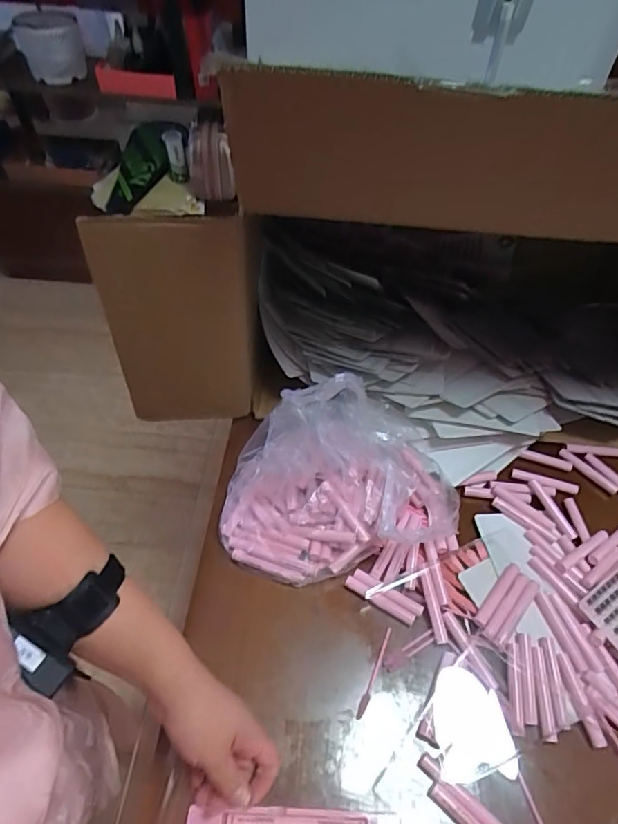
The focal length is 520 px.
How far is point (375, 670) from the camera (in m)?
0.545
